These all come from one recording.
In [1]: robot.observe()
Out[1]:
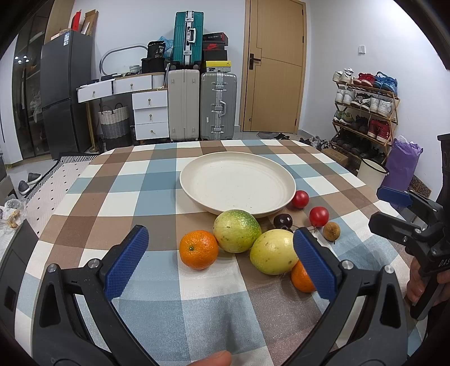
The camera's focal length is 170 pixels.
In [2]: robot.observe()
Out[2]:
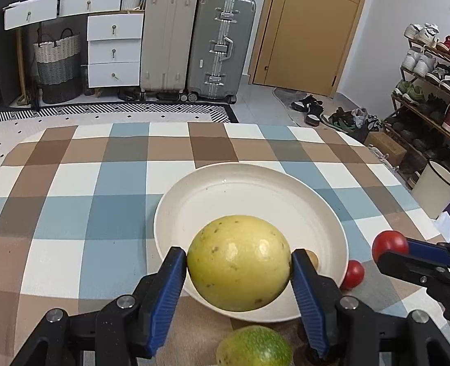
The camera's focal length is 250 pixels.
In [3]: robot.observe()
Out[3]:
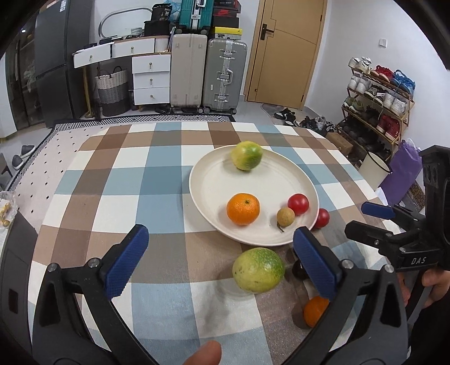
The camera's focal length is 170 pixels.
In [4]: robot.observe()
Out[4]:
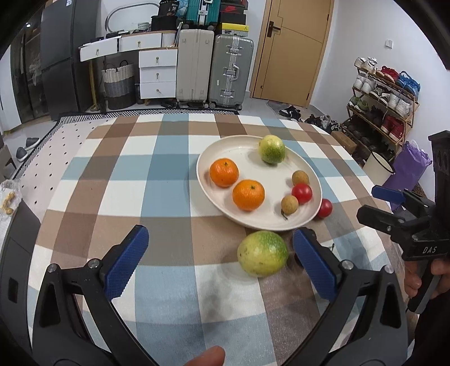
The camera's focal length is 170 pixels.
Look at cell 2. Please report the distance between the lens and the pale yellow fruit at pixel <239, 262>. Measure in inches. about 4 in
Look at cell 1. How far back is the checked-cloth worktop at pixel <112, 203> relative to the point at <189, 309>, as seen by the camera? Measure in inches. about 5 in
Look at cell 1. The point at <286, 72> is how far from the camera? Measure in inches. about 82 in
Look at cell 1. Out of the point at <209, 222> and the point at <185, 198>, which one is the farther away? the point at <185, 198>
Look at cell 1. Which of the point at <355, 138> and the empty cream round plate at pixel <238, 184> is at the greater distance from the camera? the point at <355, 138>
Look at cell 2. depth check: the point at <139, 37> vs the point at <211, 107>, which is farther the point at <211, 107>
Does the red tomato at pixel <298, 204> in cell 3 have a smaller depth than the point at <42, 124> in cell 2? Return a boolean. true
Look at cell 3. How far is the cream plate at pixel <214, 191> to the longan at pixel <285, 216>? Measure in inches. about 5 in
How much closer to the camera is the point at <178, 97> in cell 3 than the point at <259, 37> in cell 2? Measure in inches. 16 in
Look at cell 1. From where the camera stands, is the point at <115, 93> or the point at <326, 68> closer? the point at <115, 93>
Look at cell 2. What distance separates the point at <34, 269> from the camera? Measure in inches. about 8 in
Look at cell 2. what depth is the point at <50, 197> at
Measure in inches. about 11 in
